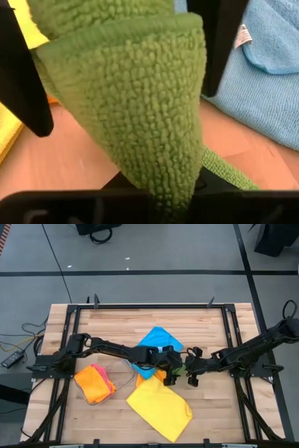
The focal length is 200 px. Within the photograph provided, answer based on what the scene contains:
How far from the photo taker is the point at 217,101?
0.603 ft

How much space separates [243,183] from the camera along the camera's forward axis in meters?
0.13

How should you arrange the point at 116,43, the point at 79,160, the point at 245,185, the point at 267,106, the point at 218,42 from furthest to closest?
the point at 267,106
the point at 79,160
the point at 245,185
the point at 218,42
the point at 116,43

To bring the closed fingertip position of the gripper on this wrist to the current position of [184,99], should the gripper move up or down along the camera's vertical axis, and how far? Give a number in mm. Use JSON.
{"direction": "up", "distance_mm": 23}

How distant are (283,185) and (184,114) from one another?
15.4cm

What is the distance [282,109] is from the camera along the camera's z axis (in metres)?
0.19

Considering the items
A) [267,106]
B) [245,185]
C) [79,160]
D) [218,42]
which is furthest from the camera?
[267,106]

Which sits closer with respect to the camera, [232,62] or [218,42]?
[218,42]

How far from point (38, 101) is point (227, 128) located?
0.504 ft

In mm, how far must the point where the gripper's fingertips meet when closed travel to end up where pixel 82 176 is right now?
85

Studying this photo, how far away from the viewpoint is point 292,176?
167 mm

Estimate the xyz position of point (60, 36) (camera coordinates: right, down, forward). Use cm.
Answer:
(-2.4, -2.0, 5.4)

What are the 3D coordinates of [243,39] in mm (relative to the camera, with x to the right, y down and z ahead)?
(93, -72, 204)

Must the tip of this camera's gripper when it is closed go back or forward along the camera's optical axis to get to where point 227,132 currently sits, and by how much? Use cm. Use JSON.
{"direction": "forward", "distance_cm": 7.1}

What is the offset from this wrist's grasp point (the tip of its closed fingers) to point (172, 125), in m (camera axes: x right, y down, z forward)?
(-0.001, -0.015, -0.051)

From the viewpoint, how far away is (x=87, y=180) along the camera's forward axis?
0.16 meters

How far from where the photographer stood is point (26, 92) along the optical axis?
74mm

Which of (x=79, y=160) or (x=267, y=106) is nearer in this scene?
(x=79, y=160)

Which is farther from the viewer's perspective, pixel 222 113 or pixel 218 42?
pixel 222 113

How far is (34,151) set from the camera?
165 mm

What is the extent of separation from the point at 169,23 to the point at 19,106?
0.206ft

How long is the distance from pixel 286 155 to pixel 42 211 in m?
0.20

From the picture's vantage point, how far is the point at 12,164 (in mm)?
160

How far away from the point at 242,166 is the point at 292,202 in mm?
143

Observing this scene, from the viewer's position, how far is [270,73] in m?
0.20

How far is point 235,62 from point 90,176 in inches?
6.68

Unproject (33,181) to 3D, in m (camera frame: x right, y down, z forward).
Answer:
(-0.091, 0.054, 0.155)
